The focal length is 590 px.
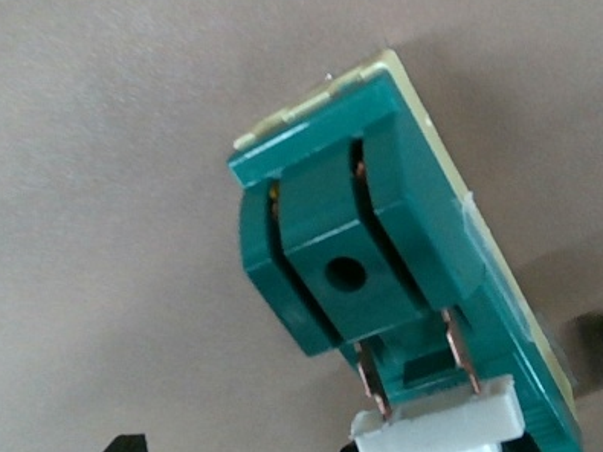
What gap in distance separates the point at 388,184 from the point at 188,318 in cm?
10.2

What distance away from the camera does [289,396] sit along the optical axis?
20.2cm

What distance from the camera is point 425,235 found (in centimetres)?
11.7

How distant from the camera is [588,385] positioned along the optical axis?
17.7cm

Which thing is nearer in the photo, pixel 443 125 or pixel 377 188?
pixel 377 188

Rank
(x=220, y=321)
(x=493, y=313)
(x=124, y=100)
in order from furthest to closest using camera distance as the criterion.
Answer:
(x=220, y=321) → (x=124, y=100) → (x=493, y=313)

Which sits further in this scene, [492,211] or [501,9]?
[492,211]

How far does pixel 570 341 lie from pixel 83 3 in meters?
0.165

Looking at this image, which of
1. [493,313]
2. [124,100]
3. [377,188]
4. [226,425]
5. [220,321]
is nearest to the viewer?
[377,188]

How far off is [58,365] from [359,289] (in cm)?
13.9

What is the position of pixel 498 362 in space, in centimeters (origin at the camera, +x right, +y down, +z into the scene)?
(5.0, 3.5, 14.6)

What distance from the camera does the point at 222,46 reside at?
0.154 meters

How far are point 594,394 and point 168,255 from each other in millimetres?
141

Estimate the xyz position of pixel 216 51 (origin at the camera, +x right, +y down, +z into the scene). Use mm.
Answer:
(-22, -45, 154)

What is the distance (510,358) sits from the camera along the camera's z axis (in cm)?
14.5

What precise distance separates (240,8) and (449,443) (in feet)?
0.386

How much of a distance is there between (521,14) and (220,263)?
0.109 m

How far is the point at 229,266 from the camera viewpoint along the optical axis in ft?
0.601

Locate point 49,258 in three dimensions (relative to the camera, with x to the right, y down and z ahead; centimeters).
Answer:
(-7.9, 1.0, 19.6)

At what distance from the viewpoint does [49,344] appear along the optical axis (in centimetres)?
21.3

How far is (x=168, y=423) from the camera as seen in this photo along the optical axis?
8.64 inches

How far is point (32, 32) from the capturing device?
6.40 inches

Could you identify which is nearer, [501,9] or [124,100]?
[501,9]
